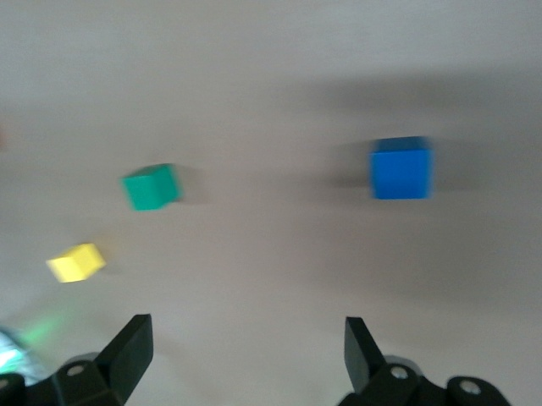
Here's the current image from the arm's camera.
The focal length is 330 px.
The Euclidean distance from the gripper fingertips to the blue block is 21.5 cm.
